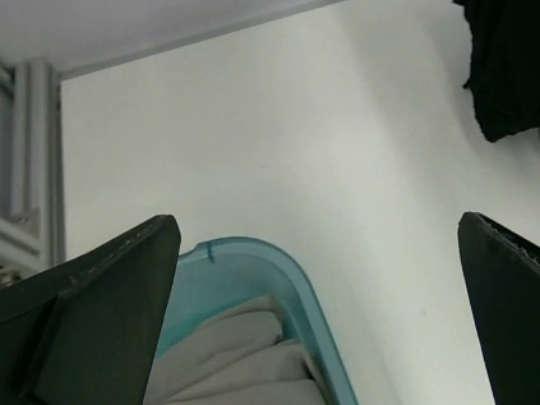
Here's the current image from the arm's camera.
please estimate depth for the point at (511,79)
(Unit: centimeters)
about 41.5 centimeters
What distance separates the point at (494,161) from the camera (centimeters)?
about 52.7 centimeters
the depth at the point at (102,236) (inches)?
about 22.8 inches
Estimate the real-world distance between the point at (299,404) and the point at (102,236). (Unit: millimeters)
about 302 millimeters
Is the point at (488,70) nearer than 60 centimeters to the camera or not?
yep
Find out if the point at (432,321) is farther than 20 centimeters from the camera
yep
